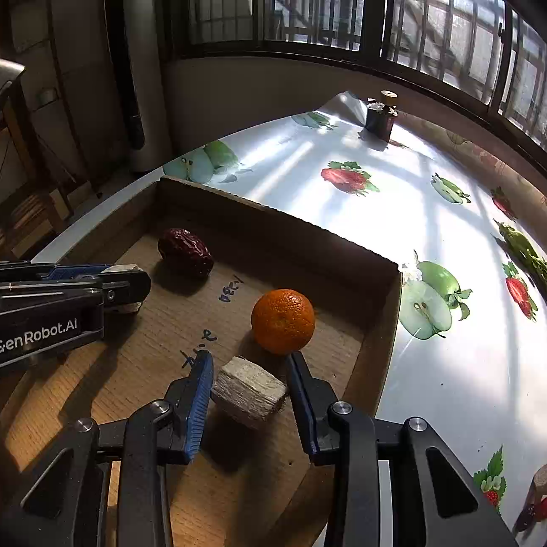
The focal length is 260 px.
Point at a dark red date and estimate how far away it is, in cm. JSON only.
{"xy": [182, 249], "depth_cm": 16.5}
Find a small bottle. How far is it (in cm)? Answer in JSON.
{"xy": [381, 115], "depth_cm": 35.2}
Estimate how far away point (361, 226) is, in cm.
22.0
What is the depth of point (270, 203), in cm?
23.8
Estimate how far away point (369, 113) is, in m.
0.37
